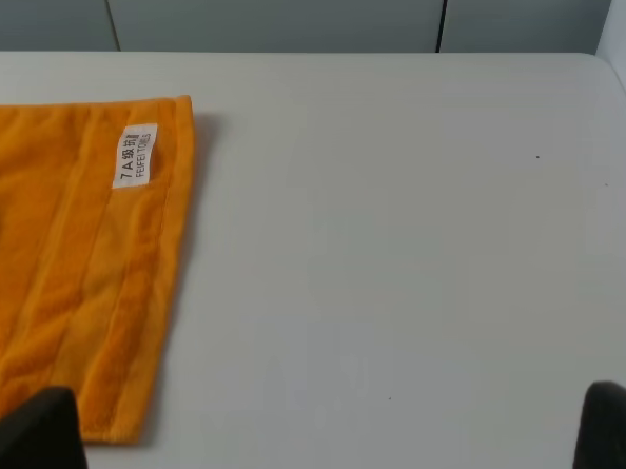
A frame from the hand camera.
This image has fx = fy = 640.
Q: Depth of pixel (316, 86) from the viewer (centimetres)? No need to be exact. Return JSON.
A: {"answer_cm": 59}
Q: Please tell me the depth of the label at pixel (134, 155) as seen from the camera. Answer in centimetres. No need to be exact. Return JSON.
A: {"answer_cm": 51}
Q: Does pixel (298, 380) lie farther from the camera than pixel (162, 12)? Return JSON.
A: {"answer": false}
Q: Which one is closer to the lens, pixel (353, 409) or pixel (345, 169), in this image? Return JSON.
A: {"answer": "pixel (353, 409)"}
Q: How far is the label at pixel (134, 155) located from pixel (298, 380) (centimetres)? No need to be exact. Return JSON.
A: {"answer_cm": 23}
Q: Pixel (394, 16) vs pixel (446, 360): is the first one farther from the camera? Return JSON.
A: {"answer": true}
